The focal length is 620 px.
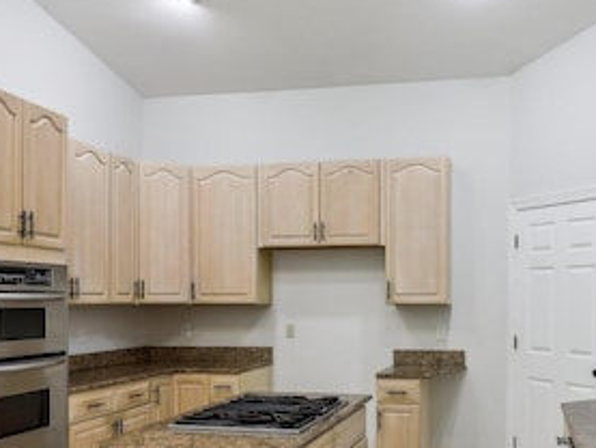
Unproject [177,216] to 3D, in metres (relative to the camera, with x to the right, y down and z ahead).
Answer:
(-0.92, -0.04, 5.15)

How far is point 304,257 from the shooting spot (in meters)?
5.23

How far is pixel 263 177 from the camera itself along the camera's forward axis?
5030 millimetres

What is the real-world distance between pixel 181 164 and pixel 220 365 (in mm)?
1719

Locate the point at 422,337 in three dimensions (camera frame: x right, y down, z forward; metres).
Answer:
(1.01, 0.91, 4.85)

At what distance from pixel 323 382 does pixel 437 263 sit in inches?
55.7

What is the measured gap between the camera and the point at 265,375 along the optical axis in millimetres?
5080

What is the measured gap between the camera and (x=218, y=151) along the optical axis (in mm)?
5592

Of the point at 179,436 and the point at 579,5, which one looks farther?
the point at 579,5

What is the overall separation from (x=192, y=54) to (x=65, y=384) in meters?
2.66

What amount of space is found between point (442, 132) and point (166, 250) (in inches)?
93.4

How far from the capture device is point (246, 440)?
2.26 meters

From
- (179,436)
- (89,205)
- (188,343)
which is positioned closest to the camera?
(179,436)

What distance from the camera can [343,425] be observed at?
9.40ft

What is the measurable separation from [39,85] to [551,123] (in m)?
3.50

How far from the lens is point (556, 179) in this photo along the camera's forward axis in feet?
13.9

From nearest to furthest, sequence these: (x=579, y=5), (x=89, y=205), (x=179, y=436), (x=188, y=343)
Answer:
(x=179, y=436) < (x=579, y=5) < (x=89, y=205) < (x=188, y=343)

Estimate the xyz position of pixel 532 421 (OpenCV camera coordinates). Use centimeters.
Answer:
(171, 143, 423)

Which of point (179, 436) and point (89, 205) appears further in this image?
point (89, 205)

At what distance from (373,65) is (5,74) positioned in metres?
2.48

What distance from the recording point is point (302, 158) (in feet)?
17.5

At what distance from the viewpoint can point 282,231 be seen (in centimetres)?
494

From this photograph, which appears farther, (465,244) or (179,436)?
(465,244)
